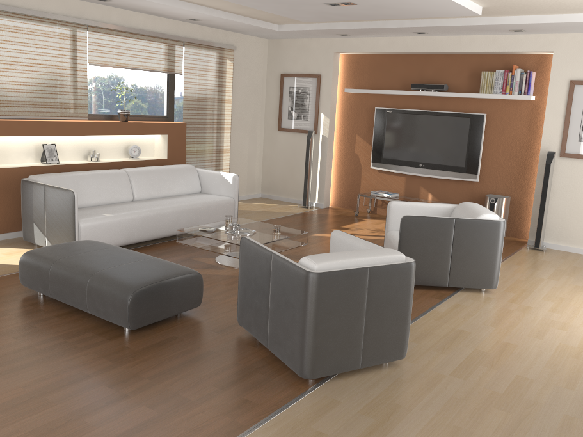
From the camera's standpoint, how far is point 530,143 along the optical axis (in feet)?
23.1

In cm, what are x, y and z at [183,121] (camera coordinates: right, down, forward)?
(-146, -131, 768)

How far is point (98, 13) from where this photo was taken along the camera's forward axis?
21.0ft

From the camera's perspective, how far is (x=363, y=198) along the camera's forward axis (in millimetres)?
8519

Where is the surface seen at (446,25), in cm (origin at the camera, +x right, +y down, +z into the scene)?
(177, -221, 641)

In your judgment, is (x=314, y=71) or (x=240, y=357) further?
(x=314, y=71)

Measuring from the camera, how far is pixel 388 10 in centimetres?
565

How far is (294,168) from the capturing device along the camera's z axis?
8887mm

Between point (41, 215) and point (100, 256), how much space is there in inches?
62.1

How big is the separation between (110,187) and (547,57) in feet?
17.5

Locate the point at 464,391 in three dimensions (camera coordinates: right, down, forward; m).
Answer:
(0.97, 0.97, 3.19)

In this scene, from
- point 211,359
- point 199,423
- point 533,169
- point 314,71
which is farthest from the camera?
point 314,71

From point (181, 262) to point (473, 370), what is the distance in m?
2.95

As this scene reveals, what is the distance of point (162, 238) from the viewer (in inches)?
245

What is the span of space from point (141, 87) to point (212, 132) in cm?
123

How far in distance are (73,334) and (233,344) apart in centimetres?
103

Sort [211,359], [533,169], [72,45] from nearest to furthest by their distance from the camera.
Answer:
1. [211,359]
2. [72,45]
3. [533,169]

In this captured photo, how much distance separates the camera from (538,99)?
6.91 meters

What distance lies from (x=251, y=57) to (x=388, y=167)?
8.85 ft

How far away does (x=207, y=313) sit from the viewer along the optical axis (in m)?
4.13

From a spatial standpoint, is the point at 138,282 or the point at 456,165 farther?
the point at 456,165

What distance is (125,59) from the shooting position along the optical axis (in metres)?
6.77
